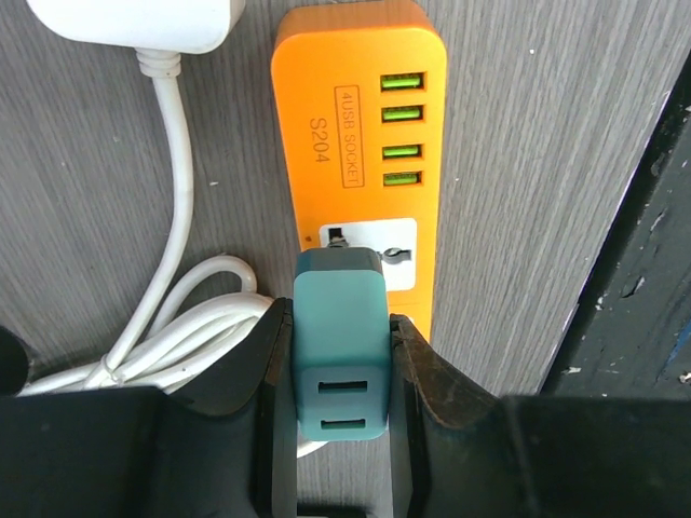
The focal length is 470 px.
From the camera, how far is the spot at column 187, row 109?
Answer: 0.163 m
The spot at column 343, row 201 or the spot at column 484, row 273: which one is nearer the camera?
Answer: the spot at column 343, row 201
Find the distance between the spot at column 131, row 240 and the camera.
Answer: 0.196 m
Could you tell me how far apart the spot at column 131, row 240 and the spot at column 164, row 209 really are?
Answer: 0.022 m
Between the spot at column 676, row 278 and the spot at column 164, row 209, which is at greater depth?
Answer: the spot at column 676, row 278
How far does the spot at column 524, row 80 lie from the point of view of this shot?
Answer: 0.163 m
